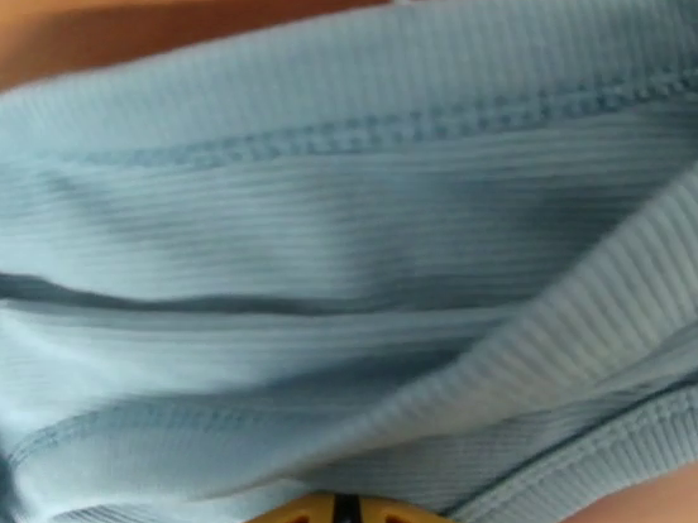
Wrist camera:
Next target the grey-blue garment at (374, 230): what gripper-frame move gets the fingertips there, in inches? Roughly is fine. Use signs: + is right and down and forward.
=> 0, -2, 0
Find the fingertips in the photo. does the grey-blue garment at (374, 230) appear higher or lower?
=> higher
